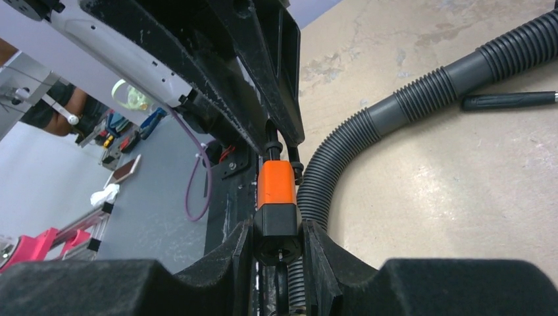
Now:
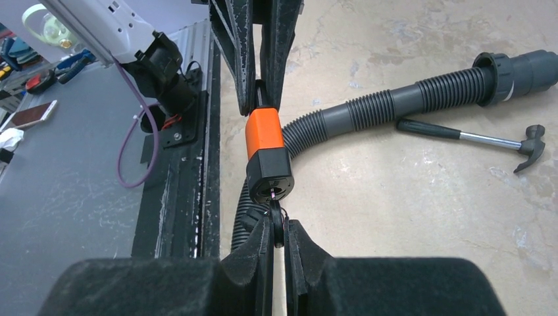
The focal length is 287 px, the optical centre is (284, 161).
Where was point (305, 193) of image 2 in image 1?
[364, 202]
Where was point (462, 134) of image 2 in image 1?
[556, 96]
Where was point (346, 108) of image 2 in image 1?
[394, 100]
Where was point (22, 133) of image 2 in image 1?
[118, 186]
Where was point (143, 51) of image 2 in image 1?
[185, 95]
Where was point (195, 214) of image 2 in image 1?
hidden
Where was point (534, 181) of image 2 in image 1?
out of view
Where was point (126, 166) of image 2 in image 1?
[192, 202]
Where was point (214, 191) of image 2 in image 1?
hidden
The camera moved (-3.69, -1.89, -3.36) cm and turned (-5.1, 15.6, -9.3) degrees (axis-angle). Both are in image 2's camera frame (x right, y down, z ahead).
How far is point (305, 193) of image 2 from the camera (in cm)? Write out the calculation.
Same point in image 1: (364, 202)
Lens distortion: small
Corrected for the turn = (364, 202) rotated by (5.1, -15.6, 9.3) degrees = (279, 181)
Shift in x = 279 − 305 = -26 px
Pixels from centre = 279 − 284 = -5 px
Depth = (focal length × move right − pixels from centre × move ahead) ÷ shift = (287 × (-3.69) − (-5) × (-3.36)) ÷ (-26) = (-1059.03 − 16.8) ÷ (-26) = -1075.83 ÷ (-26) = 41.4 cm
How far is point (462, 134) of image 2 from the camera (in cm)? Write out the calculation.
Same point in image 1: (556, 96)
Lens distortion: small
Corrected for the turn = (556, 96) rotated by (5.1, -15.6, 9.3) degrees = (446, 115)
Shift in y = 115 − 134 = -19 px
Pixels from centre = 115 − 161 = -46 px
Depth = (focal length × move down − pixels from centre × move ahead) ÷ shift = (287 × (-1.89) − (-46) × (-3.36)) ÷ (-19) = (-542.43 − 154.56) ÷ (-19) = -696.99 ÷ (-19) = 36.7 cm
